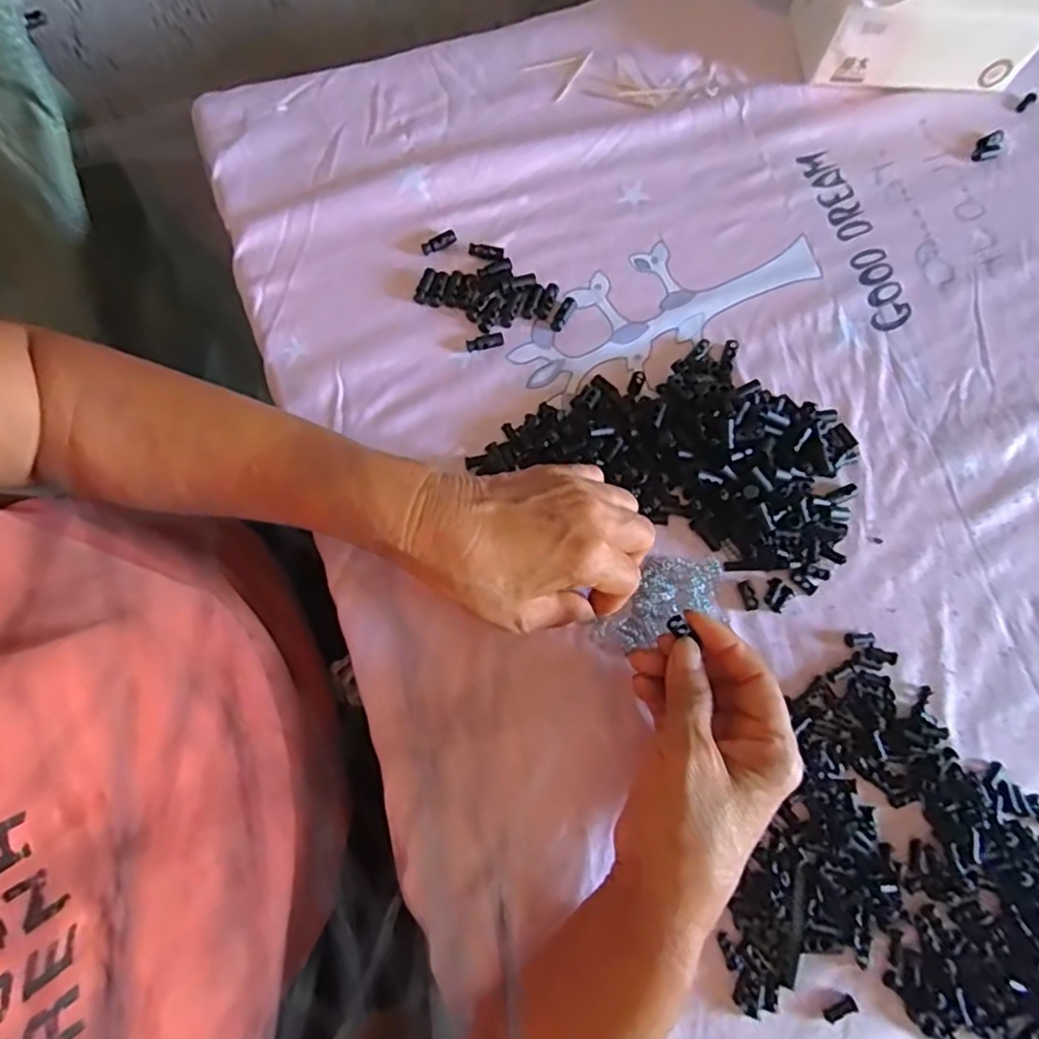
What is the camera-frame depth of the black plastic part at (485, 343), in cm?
43.7
